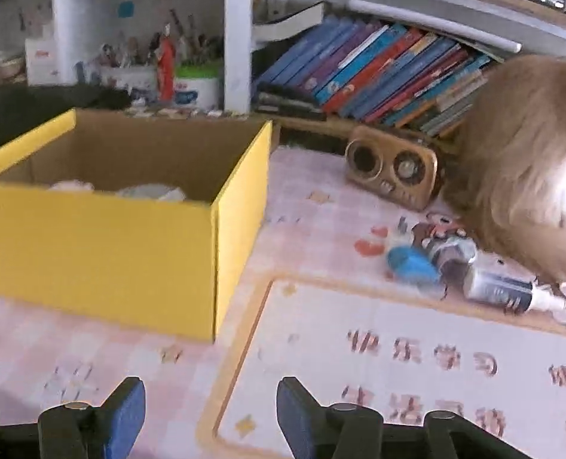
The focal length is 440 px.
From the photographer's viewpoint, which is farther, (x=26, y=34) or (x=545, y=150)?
(x=26, y=34)

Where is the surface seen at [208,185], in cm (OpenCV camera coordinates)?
(-8.2, -4.9, 49.2)

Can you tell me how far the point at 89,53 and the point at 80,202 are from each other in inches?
31.34

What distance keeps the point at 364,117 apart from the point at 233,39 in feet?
0.88

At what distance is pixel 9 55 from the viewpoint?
95.8 centimetres

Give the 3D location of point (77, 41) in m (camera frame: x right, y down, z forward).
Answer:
(-0.436, -0.435, 0.859)

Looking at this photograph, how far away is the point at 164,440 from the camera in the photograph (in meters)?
0.25

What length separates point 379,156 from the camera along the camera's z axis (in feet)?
1.91

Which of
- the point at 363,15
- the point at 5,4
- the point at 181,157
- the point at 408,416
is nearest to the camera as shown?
the point at 408,416

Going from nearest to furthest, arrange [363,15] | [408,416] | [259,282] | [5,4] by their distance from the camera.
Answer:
[408,416]
[259,282]
[363,15]
[5,4]

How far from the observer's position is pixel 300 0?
0.87m

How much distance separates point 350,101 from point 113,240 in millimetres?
592

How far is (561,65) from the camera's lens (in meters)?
0.50

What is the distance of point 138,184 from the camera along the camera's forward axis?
0.50m

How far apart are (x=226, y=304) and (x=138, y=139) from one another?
0.23 m

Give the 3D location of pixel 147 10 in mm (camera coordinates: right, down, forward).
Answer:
(-306, -546, 964)

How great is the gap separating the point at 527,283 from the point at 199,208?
33.1 centimetres

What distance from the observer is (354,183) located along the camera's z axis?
63.4 centimetres

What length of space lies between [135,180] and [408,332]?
343mm

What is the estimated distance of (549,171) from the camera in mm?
486

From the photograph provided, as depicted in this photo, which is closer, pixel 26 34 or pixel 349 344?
pixel 349 344

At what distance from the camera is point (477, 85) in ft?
2.32

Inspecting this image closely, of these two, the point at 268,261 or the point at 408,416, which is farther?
the point at 268,261
